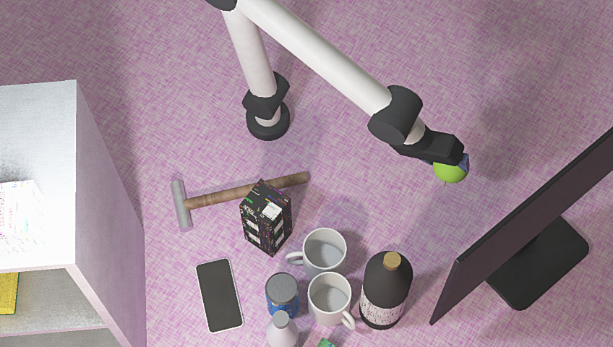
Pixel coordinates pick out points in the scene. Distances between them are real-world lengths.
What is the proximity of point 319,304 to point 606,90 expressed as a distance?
0.82m

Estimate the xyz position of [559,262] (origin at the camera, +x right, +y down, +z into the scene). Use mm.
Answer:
(523, 183, 2020)

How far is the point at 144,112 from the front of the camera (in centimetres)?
217.6

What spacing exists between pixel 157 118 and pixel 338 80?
0.60 m

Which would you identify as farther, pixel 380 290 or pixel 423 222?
pixel 423 222

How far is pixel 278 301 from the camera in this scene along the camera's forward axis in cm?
187.2

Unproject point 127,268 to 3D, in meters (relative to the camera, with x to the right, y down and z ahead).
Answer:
(-0.329, 0.175, 1.797)

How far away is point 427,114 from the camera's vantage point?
2171 millimetres

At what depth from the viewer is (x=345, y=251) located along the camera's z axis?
1.94 m

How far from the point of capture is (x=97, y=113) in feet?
7.13

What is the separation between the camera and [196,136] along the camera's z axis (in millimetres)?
2151

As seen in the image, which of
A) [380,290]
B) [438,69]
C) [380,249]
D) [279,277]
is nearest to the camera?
[380,290]

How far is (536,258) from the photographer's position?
2023 millimetres

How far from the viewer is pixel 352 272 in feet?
6.63

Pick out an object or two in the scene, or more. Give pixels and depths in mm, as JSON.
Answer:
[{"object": "monitor", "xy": [520, 228], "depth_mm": 1676}, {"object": "bottle", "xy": [384, 289], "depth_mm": 1751}]

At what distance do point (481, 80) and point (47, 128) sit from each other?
1106 millimetres

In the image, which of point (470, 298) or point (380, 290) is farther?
point (470, 298)

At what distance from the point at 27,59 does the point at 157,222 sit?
51.0 cm
